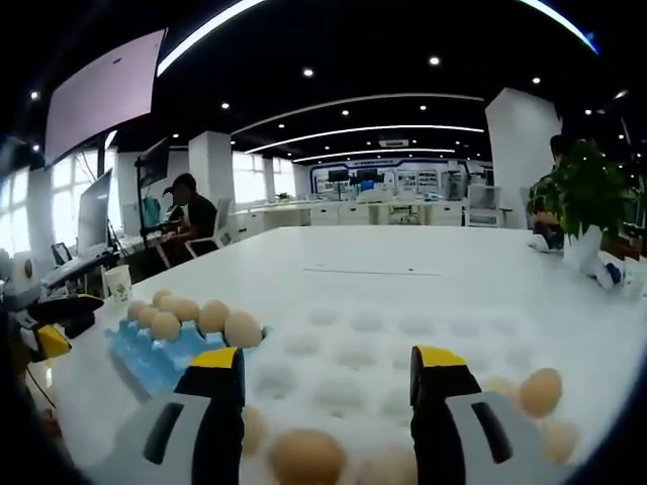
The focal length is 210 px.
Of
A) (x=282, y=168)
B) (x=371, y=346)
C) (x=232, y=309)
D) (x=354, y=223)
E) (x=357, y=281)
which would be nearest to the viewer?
(x=371, y=346)

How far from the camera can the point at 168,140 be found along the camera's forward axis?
3.807 ft

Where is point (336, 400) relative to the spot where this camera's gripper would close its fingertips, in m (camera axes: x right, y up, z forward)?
(-0.005, -0.050, -0.005)

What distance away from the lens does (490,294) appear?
279 millimetres

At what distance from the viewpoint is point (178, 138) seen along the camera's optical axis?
3.475 meters

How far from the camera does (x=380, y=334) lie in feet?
0.635

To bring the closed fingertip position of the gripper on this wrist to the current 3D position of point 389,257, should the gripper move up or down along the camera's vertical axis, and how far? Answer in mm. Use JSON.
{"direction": "up", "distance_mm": 39}

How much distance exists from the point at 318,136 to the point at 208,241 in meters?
4.655

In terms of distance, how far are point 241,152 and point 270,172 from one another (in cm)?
108.4

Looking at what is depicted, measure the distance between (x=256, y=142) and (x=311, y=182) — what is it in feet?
6.585

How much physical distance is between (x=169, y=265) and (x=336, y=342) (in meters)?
2.214

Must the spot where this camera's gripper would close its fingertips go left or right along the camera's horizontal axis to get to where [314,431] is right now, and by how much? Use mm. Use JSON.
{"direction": "left", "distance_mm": 19}

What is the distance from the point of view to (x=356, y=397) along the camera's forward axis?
0.406ft

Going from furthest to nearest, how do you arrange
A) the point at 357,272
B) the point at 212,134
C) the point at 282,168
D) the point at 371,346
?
the point at 282,168
the point at 212,134
the point at 357,272
the point at 371,346

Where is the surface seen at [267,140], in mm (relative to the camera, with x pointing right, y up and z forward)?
(-1659, 3059, 5212)

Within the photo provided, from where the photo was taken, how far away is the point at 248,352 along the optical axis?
0.175m

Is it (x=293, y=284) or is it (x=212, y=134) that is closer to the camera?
(x=293, y=284)

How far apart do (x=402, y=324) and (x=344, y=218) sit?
101.46 inches

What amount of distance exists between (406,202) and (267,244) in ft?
7.900

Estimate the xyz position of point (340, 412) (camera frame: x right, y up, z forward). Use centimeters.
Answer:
(0.9, -10.7, 11.1)

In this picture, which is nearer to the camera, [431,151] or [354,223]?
[354,223]

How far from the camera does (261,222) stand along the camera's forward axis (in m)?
3.175

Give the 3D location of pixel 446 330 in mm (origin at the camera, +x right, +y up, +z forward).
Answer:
(122, -82, 183)

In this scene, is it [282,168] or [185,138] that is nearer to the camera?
[185,138]

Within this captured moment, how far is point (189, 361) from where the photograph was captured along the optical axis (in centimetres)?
14.8

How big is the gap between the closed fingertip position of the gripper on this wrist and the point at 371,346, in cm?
6.8

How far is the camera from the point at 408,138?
5011mm
